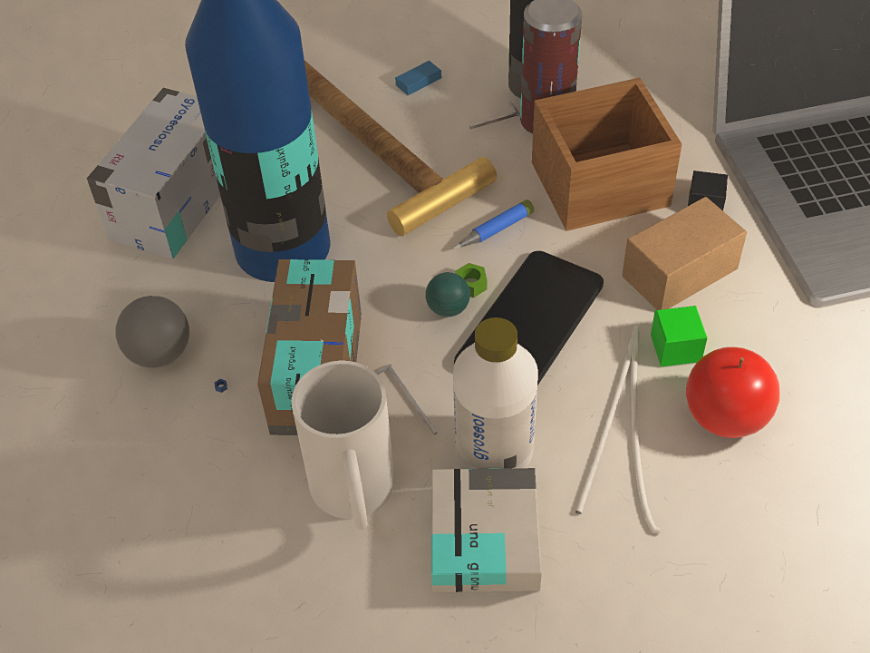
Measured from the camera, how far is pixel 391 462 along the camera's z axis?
2.925 ft

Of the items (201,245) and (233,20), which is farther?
(201,245)

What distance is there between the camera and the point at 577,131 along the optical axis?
1116 millimetres

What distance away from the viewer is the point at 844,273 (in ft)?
3.36

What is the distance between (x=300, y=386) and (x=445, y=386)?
0.554 feet

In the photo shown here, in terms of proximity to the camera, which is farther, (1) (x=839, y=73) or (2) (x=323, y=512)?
(1) (x=839, y=73)

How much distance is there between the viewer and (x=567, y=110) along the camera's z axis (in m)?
1.09

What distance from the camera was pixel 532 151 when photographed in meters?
1.13

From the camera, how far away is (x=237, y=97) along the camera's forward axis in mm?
889

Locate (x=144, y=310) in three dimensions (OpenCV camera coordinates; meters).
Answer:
(-0.236, -0.013, 0.958)

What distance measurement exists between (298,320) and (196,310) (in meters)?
0.14

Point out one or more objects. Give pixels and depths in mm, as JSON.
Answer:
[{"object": "box", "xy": [485, 531], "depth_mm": 857}, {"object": "hex key", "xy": [409, 395], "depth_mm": 966}]

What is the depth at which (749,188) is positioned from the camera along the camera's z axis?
3.588ft

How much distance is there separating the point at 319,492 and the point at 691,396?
296mm

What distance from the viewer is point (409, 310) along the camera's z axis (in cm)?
102.8

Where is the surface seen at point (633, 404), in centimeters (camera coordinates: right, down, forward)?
(16.1, 6.3, 95.3)

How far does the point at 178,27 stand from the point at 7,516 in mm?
610

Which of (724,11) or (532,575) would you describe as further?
(724,11)
